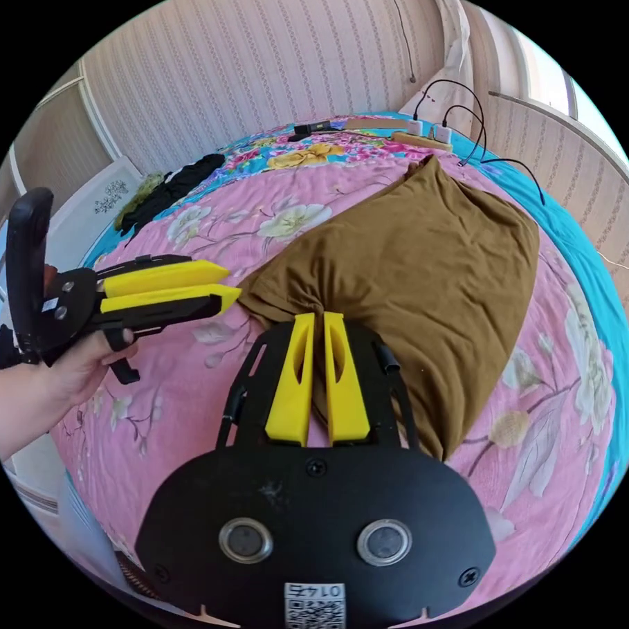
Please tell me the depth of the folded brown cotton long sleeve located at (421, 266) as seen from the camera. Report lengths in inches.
Maybe 5.8 in.
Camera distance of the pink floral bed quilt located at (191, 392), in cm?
Around 14.1 cm.
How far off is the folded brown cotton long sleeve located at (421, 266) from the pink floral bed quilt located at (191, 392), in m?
The distance is about 0.223 m.
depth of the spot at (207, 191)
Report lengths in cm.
44.0 cm, roughly.
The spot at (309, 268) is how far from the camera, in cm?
Roughly 16.4 cm.
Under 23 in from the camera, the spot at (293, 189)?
Yes
